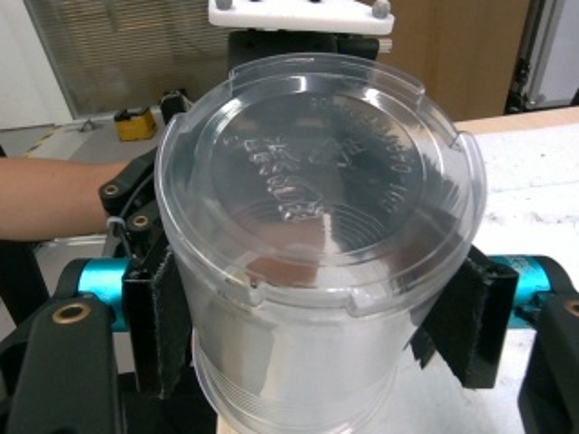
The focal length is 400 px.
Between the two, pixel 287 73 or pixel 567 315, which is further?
pixel 287 73

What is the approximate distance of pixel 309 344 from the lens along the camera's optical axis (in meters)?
0.074

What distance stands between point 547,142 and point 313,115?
0.521 m

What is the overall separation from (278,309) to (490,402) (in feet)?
0.784

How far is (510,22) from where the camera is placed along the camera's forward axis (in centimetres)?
174.4

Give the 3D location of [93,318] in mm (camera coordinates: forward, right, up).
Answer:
(62, -32, -17)

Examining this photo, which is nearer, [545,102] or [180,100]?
[545,102]

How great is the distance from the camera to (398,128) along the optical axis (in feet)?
0.299

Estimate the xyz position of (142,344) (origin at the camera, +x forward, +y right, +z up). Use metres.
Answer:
(0.075, -0.029, -0.025)

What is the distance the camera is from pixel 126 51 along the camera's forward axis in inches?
90.89

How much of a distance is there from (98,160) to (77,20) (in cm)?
86.8

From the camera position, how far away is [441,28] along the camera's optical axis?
1.736 meters

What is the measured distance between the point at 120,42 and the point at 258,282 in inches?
104.03

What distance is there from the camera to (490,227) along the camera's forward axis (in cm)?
38.3

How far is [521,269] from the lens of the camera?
0.263 ft

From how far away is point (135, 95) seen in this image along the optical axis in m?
2.475

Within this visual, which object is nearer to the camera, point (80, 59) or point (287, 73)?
point (287, 73)
